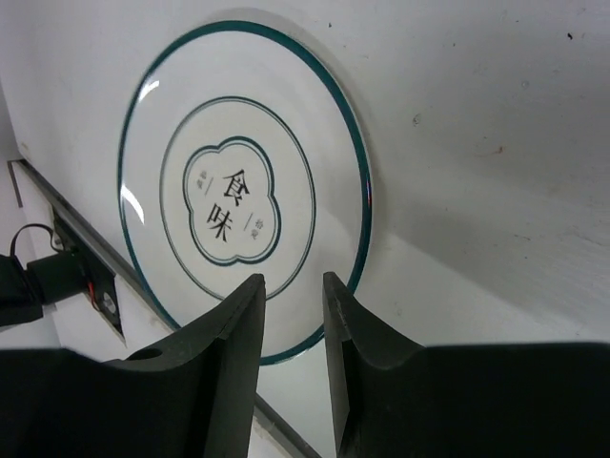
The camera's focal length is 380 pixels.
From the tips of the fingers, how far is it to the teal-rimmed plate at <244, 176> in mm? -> 93
